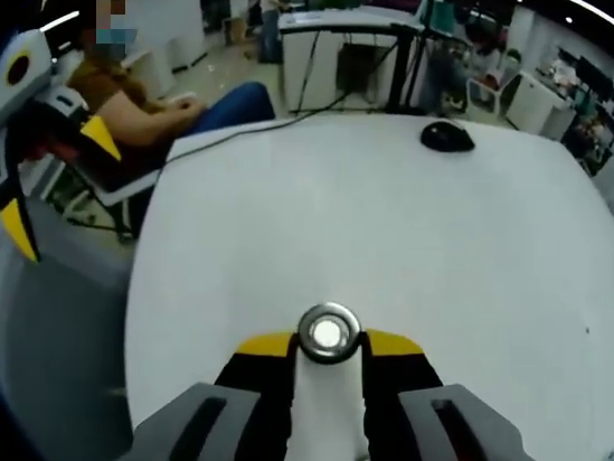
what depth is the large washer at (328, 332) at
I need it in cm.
Roughly 12.7 cm.
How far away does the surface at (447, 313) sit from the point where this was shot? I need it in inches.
Approximately 7.4 in.
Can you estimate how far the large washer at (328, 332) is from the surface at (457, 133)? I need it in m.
Looks like 0.376 m.
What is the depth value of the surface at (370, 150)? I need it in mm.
Somewhere near 324 mm.
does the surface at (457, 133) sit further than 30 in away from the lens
no
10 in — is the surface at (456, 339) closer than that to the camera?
yes
